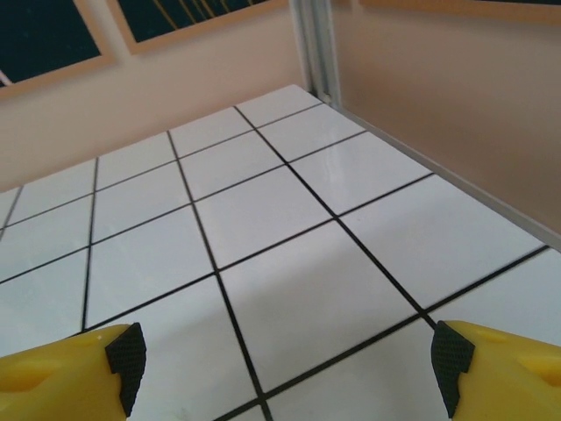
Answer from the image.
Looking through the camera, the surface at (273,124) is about 42cm away.
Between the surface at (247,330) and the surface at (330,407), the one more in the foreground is the surface at (330,407).
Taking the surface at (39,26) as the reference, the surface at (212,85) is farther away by 10cm.
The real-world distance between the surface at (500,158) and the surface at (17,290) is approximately 42cm.
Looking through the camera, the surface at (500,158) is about 29cm away.
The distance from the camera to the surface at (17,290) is 29cm.
